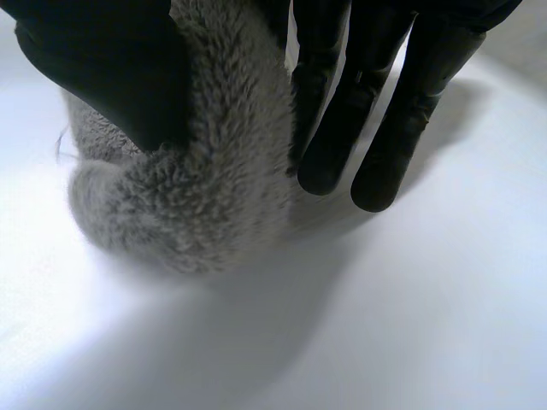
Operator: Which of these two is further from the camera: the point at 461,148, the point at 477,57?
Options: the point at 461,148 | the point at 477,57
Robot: the point at 477,57
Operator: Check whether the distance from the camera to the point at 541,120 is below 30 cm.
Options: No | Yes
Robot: No
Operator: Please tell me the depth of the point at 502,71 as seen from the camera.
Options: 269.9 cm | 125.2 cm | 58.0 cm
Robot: 58.0 cm
